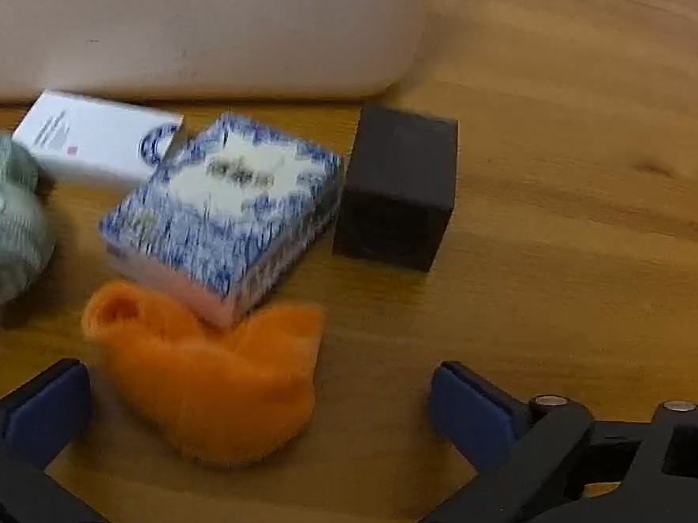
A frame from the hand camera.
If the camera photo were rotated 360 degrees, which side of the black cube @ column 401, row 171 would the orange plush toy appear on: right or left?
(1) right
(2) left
2
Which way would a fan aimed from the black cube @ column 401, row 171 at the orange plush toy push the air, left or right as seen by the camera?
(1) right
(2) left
2
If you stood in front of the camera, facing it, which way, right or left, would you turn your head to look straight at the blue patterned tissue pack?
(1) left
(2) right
2
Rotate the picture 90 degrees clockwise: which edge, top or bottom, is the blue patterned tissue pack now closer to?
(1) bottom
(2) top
2
